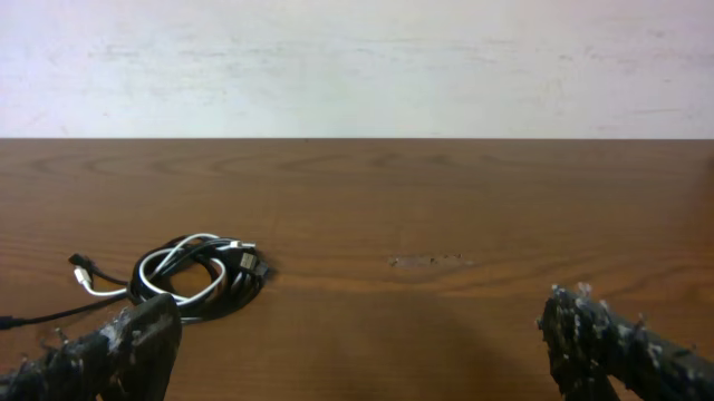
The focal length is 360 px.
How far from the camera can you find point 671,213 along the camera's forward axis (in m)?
0.409

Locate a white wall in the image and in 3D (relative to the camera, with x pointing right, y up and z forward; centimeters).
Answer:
(357,67), at (0.6, 19.5, 53.4)

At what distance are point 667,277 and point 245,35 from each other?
0.573 meters

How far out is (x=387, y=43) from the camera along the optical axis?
0.515 m

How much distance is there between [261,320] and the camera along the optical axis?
0.294m

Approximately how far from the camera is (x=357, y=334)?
11.06 inches

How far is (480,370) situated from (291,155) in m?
0.396

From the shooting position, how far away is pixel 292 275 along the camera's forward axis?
33.7cm

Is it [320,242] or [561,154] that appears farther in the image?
[561,154]

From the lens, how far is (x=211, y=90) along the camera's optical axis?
22.23 inches

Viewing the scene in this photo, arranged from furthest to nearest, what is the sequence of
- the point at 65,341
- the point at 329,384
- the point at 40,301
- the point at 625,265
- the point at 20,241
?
the point at 20,241 → the point at 625,265 → the point at 40,301 → the point at 65,341 → the point at 329,384

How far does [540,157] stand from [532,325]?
32.5 cm

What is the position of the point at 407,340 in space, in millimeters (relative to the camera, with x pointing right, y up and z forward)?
(41, -108, 276)

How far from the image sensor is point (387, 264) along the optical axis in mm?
348

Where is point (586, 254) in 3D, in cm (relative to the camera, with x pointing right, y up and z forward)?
(22.9, -5.5, 35.4)

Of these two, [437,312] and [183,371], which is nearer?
[183,371]

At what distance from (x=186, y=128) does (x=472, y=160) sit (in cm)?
46.1

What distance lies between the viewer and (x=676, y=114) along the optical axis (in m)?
0.552
